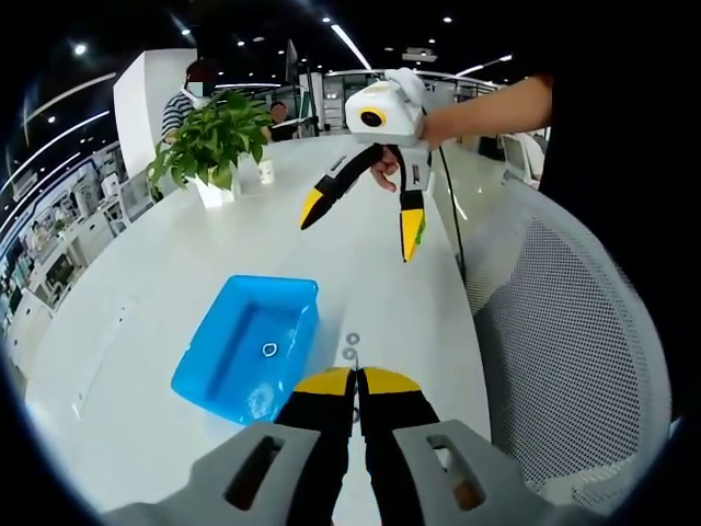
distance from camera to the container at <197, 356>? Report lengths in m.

0.191

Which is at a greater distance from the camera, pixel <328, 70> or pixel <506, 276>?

pixel <328, 70>

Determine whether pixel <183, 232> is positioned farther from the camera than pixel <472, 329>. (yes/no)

Yes

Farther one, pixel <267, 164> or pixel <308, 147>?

pixel <308, 147>

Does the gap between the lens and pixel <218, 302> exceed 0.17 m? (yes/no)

Yes

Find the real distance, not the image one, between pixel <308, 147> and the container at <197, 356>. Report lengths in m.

1.262

